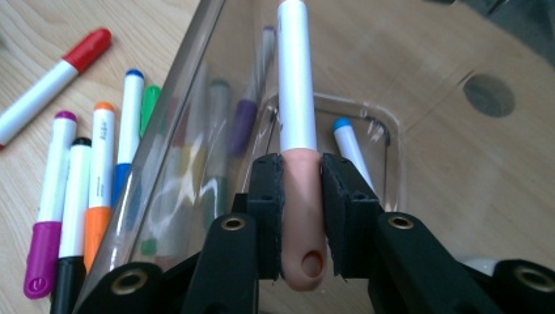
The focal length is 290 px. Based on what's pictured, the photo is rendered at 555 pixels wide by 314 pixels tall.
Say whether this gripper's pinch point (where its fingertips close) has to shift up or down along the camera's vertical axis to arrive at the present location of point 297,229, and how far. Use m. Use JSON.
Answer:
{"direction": "down", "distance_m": 0.017}

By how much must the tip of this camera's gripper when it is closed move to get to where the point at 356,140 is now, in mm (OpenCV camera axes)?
(60, -21, 132)

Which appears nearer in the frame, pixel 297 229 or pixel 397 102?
pixel 297 229

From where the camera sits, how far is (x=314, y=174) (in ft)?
0.360

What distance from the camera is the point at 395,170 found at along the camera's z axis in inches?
9.31

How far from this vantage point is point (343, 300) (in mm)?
197

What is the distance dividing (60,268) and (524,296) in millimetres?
229

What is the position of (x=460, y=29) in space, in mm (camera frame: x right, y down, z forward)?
(196, -137, 302)

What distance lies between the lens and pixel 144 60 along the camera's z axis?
0.262 meters

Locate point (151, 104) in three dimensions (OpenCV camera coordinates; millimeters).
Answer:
(-101, -43, 229)

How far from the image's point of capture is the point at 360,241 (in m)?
0.076

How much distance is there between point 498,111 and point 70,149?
37.1cm

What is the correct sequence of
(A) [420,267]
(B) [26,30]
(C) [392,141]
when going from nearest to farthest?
(A) [420,267] → (C) [392,141] → (B) [26,30]

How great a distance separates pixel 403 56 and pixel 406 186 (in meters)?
0.136

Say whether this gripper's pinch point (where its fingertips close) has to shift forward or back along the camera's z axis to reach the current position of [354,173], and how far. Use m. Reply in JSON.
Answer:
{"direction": "back", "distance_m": 0.022}

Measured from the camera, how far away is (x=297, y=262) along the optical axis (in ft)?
0.291

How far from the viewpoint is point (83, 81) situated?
0.250m

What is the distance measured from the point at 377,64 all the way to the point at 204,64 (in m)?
0.215

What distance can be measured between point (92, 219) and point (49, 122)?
0.339ft

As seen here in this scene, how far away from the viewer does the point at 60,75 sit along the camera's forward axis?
0.774 ft

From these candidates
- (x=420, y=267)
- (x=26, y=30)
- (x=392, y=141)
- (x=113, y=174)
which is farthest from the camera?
(x=26, y=30)

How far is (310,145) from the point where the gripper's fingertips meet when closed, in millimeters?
18

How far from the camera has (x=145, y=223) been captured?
0.090m

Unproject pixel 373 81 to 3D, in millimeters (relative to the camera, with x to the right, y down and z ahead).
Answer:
(92, -71, 269)

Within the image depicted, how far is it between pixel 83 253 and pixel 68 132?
9.4cm

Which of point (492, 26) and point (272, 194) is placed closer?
point (272, 194)

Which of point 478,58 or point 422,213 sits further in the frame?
point 478,58
